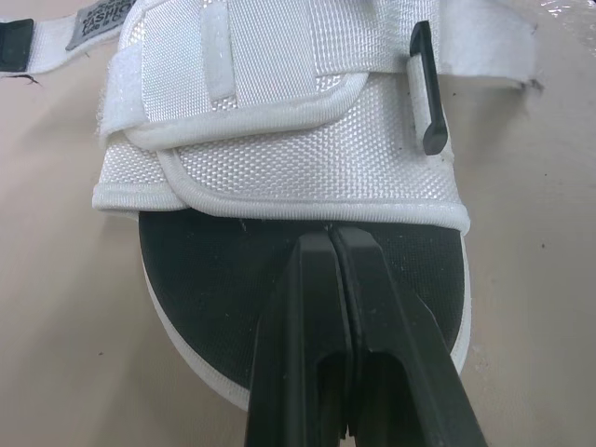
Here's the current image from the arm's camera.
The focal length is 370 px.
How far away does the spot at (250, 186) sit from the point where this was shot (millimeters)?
~97 mm
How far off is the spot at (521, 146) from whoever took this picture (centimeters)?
~12.4 cm
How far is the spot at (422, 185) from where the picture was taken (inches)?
~3.8 in
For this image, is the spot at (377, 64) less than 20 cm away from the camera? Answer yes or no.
Yes
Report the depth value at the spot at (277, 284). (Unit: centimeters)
~7.2 cm
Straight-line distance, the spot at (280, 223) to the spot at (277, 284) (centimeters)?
~2.7 cm
